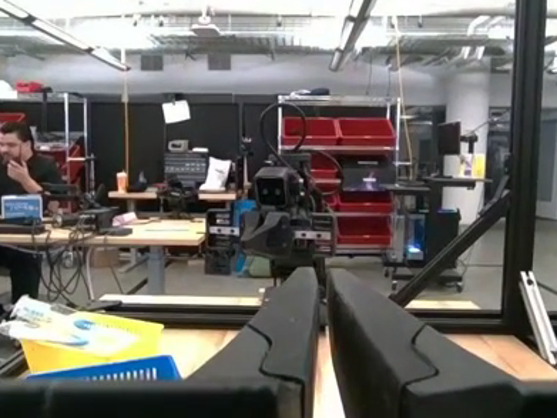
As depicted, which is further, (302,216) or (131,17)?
(131,17)

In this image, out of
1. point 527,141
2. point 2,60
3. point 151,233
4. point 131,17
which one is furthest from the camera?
point 2,60

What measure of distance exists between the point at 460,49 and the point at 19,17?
4.189 m

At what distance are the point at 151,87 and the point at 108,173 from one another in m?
1.079

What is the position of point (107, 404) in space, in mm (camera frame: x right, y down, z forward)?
(-13, 15, 35)

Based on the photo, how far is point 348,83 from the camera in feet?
16.076

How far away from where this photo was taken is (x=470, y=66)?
4725 millimetres

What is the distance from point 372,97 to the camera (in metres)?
4.846

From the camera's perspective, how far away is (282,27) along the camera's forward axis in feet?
15.094

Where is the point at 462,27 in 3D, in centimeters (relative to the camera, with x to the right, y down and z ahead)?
(179.5, -176.9, 449.0)

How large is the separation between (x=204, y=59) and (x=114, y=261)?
2.421 metres

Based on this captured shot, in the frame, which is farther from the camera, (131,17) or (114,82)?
(114,82)

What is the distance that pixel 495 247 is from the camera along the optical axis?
5.075 m

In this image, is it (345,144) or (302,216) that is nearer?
(302,216)

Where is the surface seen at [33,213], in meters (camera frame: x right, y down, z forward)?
(-1.215, 0.021, 2.284)

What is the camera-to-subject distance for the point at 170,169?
163.44 inches

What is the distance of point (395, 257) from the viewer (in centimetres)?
410.5

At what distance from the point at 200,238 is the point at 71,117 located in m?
3.059

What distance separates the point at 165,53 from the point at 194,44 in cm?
33.6

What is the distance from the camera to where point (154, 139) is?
4.453 meters

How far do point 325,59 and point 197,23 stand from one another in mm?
1371

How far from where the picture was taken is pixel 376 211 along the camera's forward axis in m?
4.066

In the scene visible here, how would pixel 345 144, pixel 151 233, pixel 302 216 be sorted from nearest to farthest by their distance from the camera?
1. pixel 302 216
2. pixel 151 233
3. pixel 345 144
